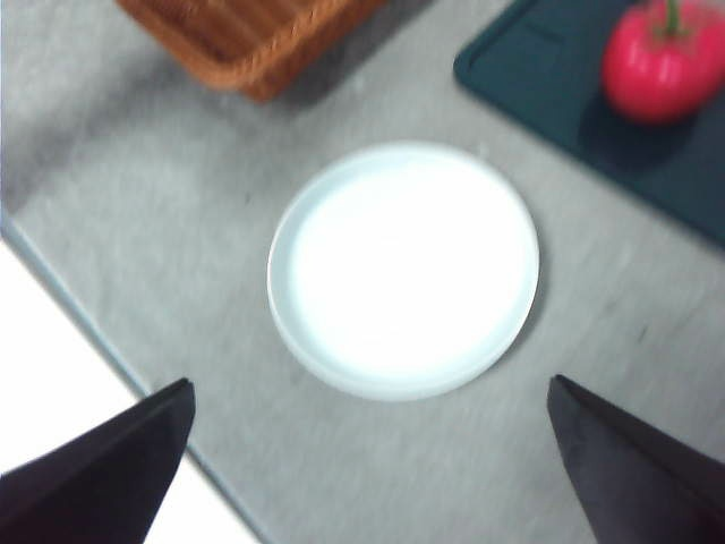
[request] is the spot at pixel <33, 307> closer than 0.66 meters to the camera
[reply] yes
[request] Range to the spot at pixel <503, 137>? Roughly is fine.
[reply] 39 centimeters
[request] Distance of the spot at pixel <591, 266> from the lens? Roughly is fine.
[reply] 34 centimeters
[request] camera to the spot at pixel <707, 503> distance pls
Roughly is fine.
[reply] 7 centimeters
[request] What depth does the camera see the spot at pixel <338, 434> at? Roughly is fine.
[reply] 33 centimeters
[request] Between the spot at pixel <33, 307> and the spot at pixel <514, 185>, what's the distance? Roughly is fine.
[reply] 39 centimeters
